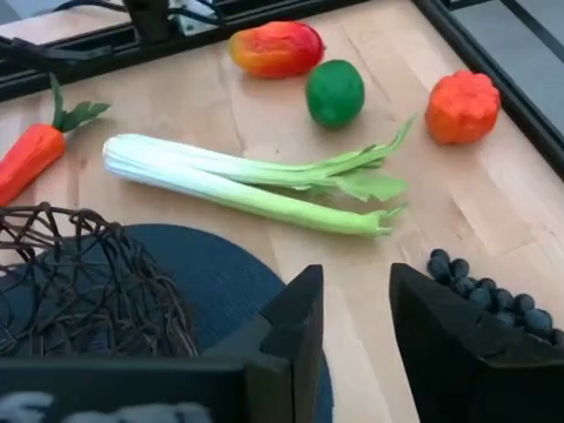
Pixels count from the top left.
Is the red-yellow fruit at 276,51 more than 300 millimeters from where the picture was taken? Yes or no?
yes
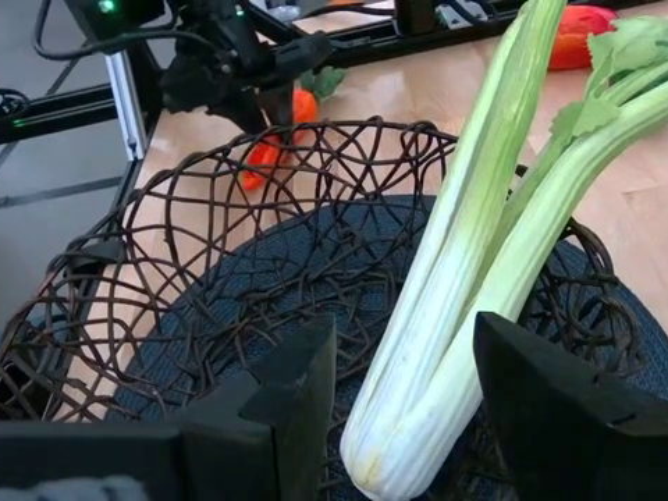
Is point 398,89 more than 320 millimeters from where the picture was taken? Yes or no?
yes
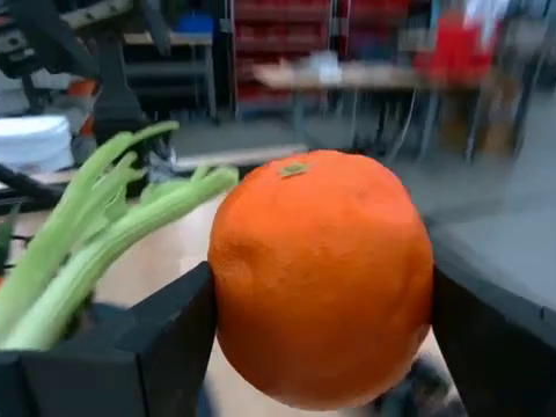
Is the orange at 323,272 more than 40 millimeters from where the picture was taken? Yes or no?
yes
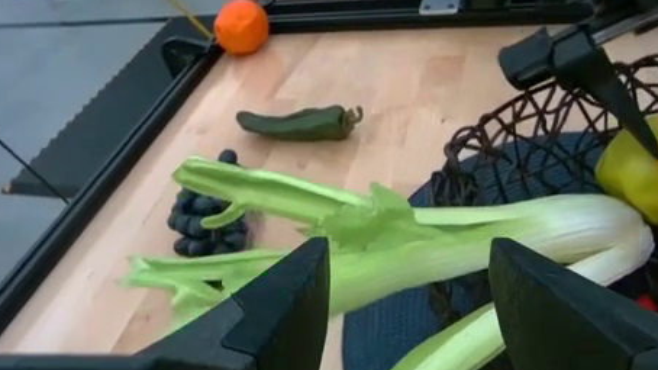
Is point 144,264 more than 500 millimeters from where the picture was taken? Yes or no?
no
